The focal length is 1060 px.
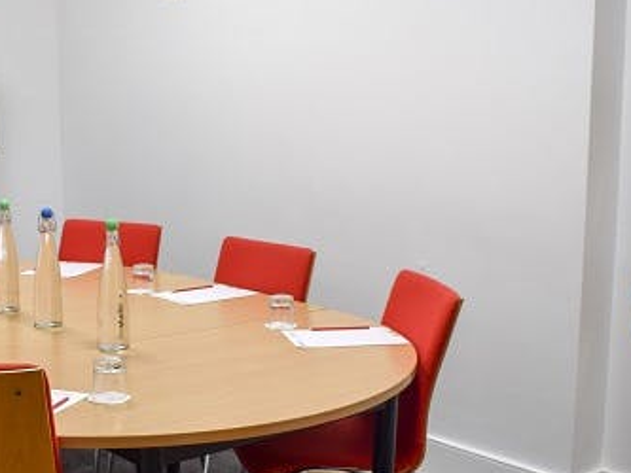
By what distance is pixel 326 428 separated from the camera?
3026 mm

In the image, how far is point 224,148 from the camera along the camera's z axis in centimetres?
489

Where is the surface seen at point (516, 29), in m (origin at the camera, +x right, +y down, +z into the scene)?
(0.67, -0.70, 3.70)

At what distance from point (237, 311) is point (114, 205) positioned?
8.22ft

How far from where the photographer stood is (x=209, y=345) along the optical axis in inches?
109

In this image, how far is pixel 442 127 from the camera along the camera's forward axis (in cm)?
396

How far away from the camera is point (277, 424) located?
2141 mm

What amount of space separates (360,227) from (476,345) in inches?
27.2

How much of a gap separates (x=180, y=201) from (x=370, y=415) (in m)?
2.38

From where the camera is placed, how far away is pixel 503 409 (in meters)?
3.88

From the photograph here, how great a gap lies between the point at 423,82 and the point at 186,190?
1547mm

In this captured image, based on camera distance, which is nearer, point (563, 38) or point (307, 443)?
point (307, 443)

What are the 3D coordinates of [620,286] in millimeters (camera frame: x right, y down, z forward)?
(1020, 172, 3687)

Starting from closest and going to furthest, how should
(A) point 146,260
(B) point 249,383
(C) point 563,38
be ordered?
(B) point 249,383 → (C) point 563,38 → (A) point 146,260

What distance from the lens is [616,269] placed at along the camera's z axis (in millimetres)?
3700

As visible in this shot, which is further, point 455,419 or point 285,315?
point 455,419

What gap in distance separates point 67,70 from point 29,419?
4.14m

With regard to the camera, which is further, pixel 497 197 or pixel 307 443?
pixel 497 197

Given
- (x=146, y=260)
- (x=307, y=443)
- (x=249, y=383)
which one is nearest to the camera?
(x=249, y=383)

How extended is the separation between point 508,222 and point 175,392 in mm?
1809

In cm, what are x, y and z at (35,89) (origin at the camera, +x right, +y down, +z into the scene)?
(-154, -81, 572)

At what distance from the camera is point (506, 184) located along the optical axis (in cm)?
378

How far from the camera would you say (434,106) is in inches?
157
